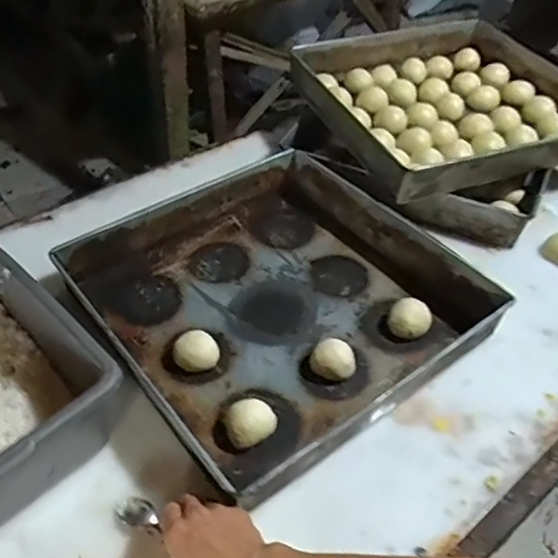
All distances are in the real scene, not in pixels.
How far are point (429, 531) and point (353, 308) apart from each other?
0.296m

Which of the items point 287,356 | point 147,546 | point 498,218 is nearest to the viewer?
point 147,546

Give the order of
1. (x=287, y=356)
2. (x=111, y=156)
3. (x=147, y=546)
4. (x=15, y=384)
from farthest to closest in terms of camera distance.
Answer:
1. (x=111, y=156)
2. (x=287, y=356)
3. (x=15, y=384)
4. (x=147, y=546)

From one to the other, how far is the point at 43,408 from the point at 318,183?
500 millimetres

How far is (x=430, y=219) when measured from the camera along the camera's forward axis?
815mm

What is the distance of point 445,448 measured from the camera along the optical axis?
0.574m

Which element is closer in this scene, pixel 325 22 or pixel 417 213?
pixel 417 213

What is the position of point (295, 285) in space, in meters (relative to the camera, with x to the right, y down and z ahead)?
(0.022, 0.010, 0.745)

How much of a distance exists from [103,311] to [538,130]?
0.717 meters

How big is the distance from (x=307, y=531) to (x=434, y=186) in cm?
48.7

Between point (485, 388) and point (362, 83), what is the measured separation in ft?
1.926

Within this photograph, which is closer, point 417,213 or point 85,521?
point 85,521

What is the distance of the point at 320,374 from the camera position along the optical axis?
62.3 cm

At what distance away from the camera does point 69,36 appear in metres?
2.008

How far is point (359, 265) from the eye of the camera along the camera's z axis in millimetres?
777

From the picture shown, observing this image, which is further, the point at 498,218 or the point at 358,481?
the point at 498,218

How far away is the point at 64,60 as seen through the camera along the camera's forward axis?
2139 mm

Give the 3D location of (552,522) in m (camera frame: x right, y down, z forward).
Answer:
(0.715, 0.638, 1.391)

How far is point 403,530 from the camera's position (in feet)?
1.666

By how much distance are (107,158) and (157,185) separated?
1590 mm

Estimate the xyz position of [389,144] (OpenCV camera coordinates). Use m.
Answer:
(0.163, -0.197, 0.830)

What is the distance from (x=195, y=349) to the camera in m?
0.623

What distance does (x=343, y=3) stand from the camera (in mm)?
1975
